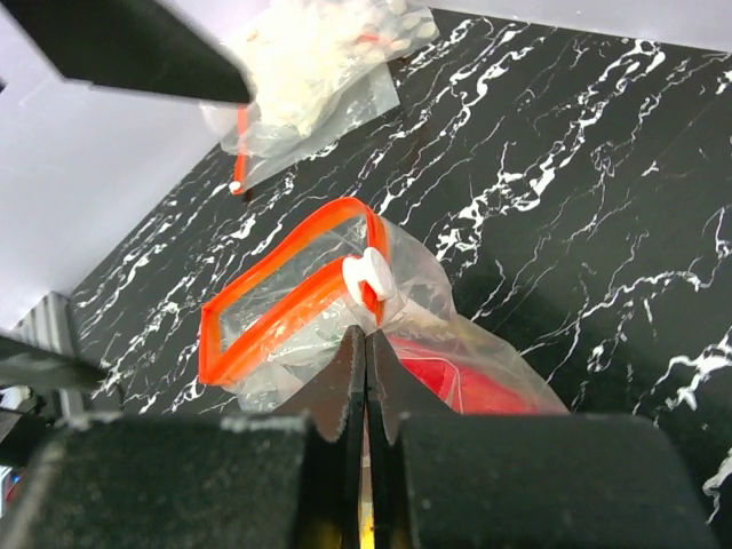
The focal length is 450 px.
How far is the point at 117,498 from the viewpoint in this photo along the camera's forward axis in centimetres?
3.0

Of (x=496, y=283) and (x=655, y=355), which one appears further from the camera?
(x=496, y=283)

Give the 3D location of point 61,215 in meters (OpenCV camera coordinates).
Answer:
(-0.500, -0.103, 0.716)

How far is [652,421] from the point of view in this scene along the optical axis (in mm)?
278

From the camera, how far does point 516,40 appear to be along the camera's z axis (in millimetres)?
518

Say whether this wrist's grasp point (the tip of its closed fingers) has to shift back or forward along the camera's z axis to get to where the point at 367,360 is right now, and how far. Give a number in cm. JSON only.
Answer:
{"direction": "back", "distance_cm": 3.5}

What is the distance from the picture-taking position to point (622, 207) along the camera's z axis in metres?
0.357

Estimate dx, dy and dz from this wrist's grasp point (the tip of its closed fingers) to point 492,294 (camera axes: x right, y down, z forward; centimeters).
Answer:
(10.3, -0.7, 22.4)

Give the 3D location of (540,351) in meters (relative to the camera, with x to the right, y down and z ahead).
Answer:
(0.126, 0.054, 0.332)

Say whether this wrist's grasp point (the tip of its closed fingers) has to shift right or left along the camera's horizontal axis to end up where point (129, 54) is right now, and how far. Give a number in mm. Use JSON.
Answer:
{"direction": "left", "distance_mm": 71}

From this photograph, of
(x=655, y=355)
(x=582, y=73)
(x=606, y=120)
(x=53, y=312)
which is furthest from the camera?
(x=53, y=312)

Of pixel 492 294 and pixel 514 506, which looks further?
pixel 492 294

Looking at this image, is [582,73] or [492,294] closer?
[492,294]

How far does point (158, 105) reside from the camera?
0.705 m

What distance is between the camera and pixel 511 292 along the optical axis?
1.203ft

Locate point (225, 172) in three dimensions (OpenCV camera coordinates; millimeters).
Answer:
(-222, -165, 685)

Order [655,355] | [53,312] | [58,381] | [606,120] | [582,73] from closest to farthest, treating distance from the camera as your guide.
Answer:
1. [58,381]
2. [655,355]
3. [606,120]
4. [582,73]
5. [53,312]

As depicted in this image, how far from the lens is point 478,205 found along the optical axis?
0.427 m

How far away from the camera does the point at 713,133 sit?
352 millimetres

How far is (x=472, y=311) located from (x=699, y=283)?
159 millimetres

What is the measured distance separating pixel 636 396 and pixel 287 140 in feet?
1.654

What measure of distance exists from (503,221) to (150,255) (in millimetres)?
523

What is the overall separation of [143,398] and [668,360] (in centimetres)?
52.0

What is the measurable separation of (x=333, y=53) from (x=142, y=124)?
334 millimetres

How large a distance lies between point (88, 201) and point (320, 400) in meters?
0.799

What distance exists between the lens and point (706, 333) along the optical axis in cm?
28.8

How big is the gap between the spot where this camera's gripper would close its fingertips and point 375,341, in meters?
0.022
